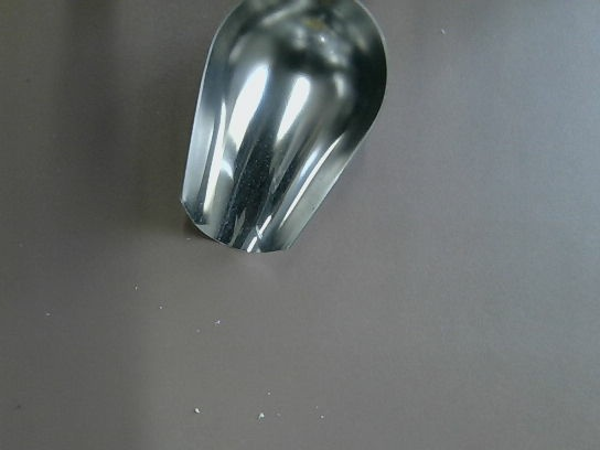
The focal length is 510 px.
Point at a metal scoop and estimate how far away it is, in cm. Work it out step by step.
Position in the image: (295, 77)
Edge pixels: (197, 102), (362, 139)
Size in pixels = sqrt((362 - 197)^2 + (139 - 102)^2) = 169 px
Real size ≈ 9.2 cm
Distance = focal length * real size / size in pixels = 510 * 9.2 / 169 = 27.8 cm
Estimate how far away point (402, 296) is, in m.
0.317
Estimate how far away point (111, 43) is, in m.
0.304
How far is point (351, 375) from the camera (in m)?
0.316
